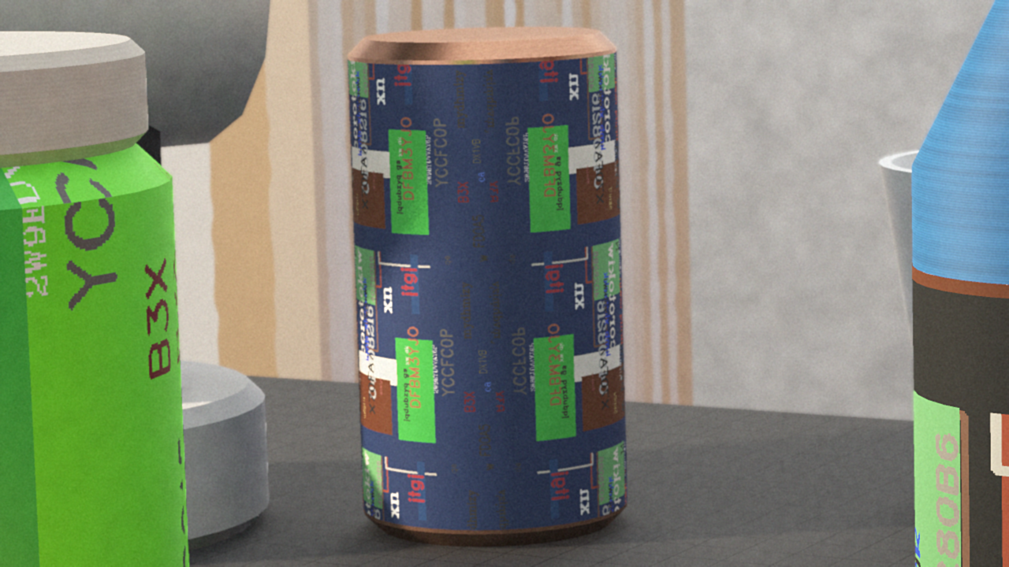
spatial distance the can at pixel x=489, y=283 to point x=152, y=83 (centimeters):
9.7
the can at pixel x=489, y=283 observed depth (centimeters):
77.7
measured depth of point x=461, y=349 (centimeters):
78.0
